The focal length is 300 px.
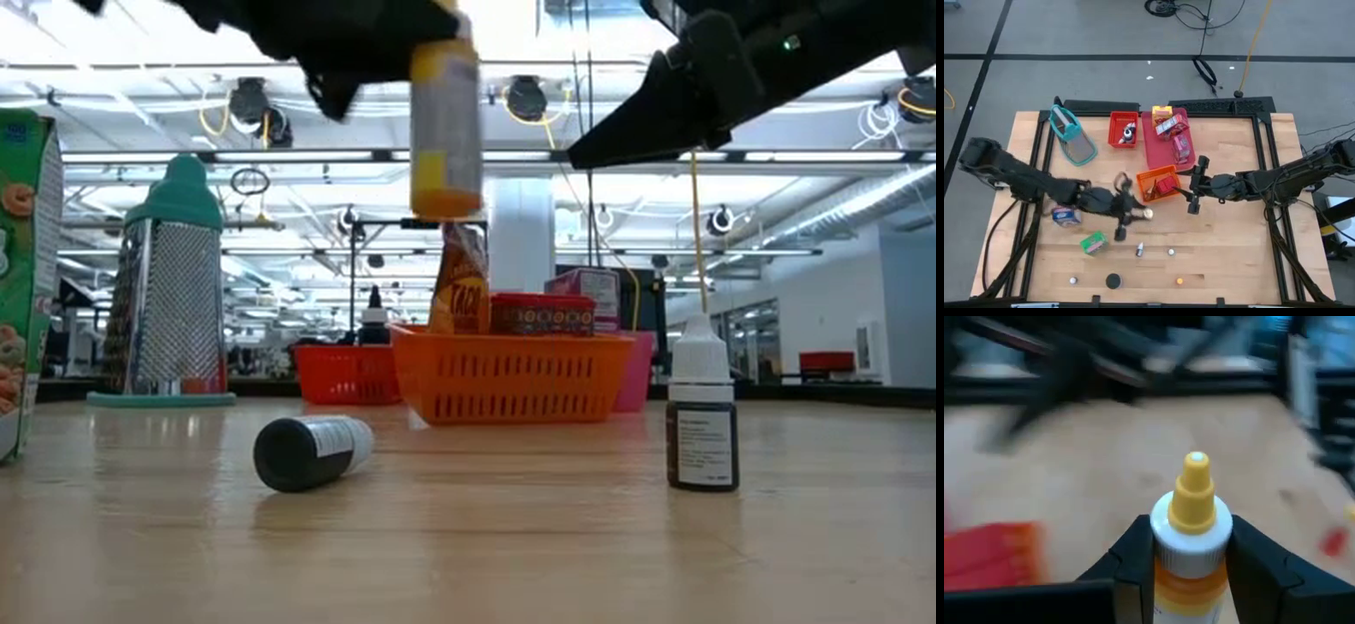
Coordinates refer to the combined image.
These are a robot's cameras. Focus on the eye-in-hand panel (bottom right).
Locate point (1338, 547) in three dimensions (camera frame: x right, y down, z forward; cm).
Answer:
(19.9, 8.1, 29.8)

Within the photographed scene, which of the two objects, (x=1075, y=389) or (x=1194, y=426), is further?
(x=1194, y=426)

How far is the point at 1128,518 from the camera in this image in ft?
1.118

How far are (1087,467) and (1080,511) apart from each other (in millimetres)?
77

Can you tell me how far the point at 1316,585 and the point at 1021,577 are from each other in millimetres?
208

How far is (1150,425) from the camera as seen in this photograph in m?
0.478

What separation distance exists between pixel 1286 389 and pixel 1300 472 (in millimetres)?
210

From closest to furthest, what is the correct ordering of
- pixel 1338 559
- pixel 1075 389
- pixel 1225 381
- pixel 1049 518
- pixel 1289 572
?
pixel 1289 572 < pixel 1075 389 < pixel 1338 559 < pixel 1049 518 < pixel 1225 381

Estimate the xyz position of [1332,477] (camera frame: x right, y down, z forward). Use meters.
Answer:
(0.243, 0.010, 0.378)

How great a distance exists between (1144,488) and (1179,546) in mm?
289

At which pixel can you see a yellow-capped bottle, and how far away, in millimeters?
(1190, 535), 88 millimeters

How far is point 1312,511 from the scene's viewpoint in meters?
0.338

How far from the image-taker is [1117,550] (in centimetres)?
7.7

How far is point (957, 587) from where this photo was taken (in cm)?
19.4

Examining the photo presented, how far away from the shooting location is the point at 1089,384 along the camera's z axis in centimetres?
20.4

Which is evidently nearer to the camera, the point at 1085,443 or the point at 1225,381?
the point at 1085,443

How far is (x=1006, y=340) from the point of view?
202 millimetres

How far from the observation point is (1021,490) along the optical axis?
37.9 centimetres
